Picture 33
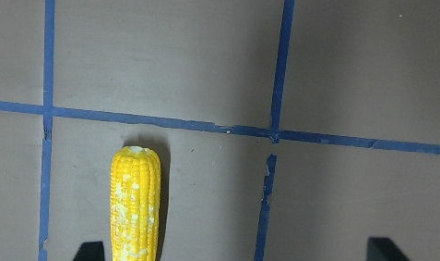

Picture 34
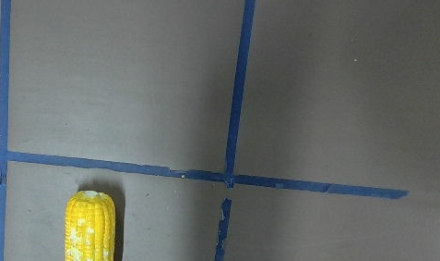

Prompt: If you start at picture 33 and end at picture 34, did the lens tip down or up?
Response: Up.

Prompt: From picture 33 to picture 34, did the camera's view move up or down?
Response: Up.

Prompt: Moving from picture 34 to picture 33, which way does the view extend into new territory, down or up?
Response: Down.

